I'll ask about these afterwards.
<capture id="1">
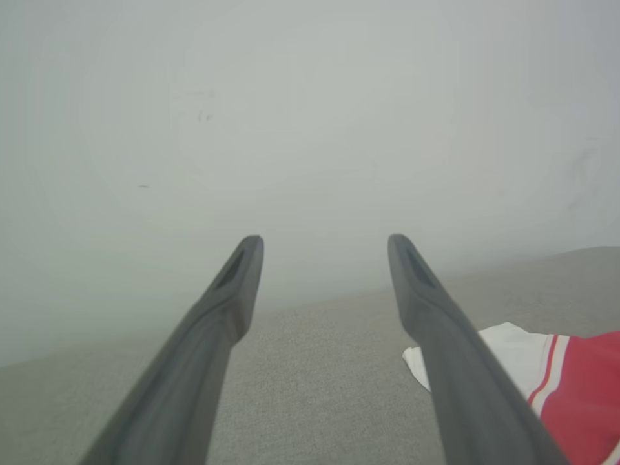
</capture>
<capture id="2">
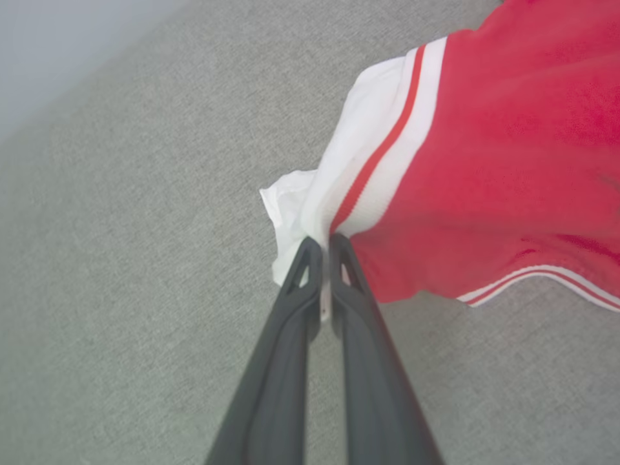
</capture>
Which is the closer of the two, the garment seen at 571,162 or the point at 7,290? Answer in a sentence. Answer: That's the garment seen at 571,162.
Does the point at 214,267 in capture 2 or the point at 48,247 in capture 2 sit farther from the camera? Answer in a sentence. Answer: The point at 48,247 in capture 2 is the more distant one.
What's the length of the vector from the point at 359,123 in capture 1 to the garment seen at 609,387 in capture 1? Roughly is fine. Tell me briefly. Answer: Around 45 centimeters, point to point.
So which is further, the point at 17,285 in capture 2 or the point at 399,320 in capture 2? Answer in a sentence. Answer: The point at 17,285 in capture 2 is further away.
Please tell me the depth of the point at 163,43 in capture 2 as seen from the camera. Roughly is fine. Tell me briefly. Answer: About 26 centimeters from the camera.
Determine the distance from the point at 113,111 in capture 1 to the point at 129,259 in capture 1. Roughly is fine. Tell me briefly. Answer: About 23 centimeters.
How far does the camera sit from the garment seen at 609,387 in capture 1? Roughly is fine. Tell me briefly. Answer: Looks like 25 centimeters.
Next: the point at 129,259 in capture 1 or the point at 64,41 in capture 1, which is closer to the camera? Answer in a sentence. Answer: I'd say the point at 64,41 in capture 1.
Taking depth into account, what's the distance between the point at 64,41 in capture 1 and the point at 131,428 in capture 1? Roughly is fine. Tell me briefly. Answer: 54 centimeters or so.
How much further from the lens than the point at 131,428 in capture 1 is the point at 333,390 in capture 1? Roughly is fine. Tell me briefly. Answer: Roughly 25 centimeters.
